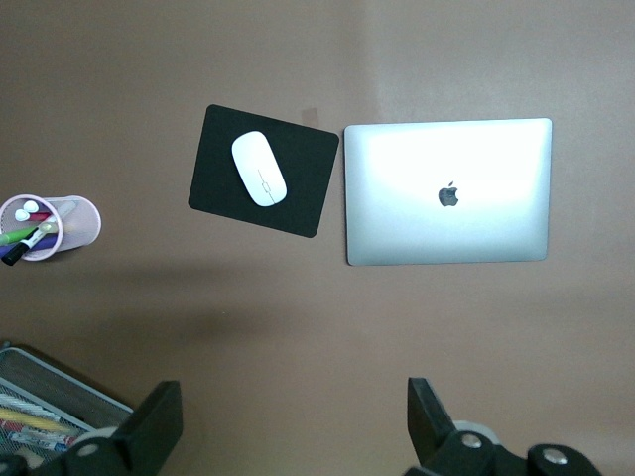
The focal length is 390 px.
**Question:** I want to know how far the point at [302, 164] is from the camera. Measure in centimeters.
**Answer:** 58.4

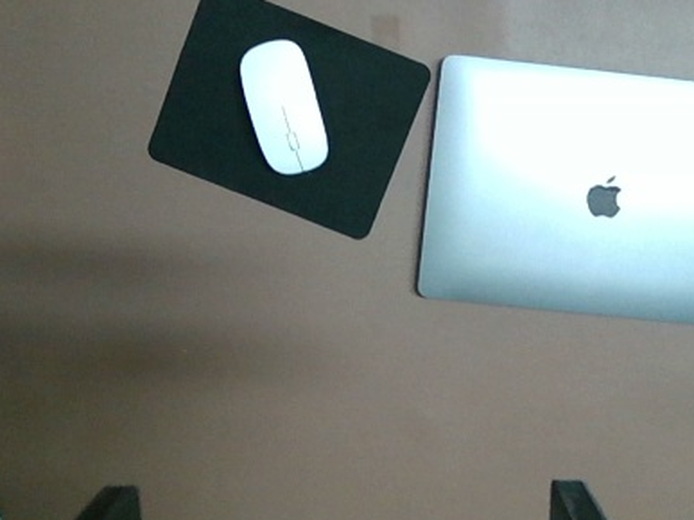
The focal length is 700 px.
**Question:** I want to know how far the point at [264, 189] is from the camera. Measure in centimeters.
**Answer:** 61.4

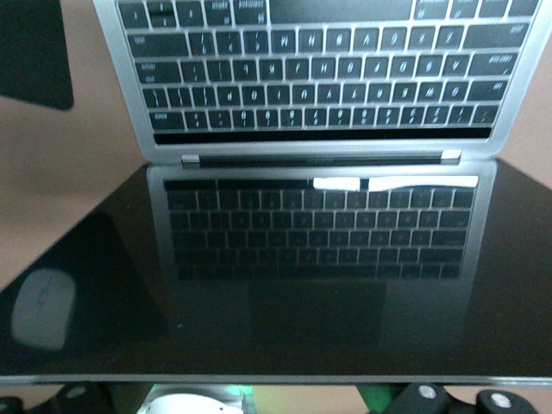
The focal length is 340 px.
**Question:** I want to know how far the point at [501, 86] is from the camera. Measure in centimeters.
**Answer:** 24.1

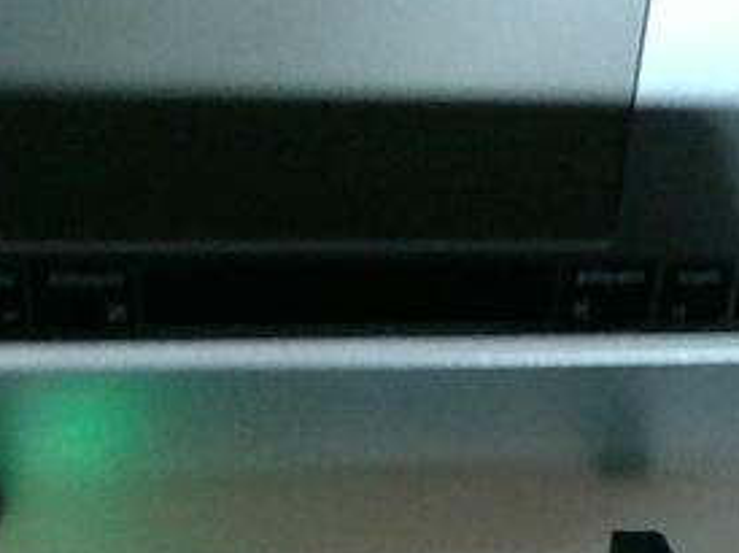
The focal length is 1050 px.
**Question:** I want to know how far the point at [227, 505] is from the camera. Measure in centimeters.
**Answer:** 15.7

